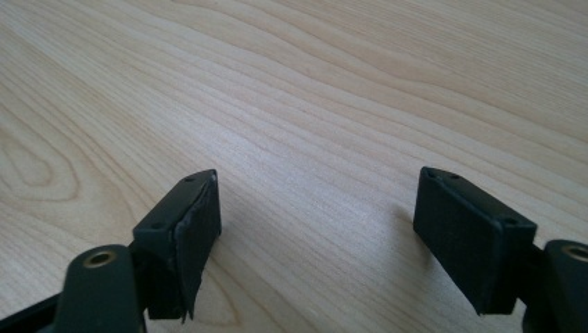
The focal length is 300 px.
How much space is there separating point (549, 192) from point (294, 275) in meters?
0.102

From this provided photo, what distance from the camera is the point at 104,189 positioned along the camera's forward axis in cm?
11.3

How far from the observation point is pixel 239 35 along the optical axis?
0.159m

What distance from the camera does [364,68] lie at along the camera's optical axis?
146 millimetres

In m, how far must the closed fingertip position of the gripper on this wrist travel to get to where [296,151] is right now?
0.018

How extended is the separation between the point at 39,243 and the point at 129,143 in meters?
0.046

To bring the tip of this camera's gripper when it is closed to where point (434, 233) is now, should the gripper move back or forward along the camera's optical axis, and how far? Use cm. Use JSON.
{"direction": "back", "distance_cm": 3.2}

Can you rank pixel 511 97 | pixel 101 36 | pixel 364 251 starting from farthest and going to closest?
1. pixel 101 36
2. pixel 511 97
3. pixel 364 251

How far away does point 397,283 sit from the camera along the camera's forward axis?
0.097 metres

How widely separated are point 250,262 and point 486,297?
0.218 feet

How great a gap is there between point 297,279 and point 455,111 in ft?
0.327

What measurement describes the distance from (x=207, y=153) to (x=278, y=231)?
4.4 cm

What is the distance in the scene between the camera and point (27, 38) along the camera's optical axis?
0.518 ft

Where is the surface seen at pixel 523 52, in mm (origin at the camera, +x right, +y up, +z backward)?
(118, 58, -153)

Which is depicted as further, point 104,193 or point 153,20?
point 153,20

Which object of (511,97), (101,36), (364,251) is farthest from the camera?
(101,36)

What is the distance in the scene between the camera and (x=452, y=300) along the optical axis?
95 mm

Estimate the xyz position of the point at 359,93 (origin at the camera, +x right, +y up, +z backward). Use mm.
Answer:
(30, 33, -138)

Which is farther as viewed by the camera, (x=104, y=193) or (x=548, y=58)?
(x=548, y=58)

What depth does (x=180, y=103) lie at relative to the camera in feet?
0.442

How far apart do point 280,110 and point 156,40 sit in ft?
0.266

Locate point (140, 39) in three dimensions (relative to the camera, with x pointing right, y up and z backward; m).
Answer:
(-0.080, 0.066, -0.157)

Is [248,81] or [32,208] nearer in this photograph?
[32,208]

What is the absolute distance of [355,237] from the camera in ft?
0.343

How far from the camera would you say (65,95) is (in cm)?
13.7

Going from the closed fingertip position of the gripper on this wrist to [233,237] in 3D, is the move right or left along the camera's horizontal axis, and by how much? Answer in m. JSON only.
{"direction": "left", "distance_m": 0.030}

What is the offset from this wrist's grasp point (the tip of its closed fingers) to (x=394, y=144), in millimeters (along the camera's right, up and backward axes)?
(33, 15, -12)
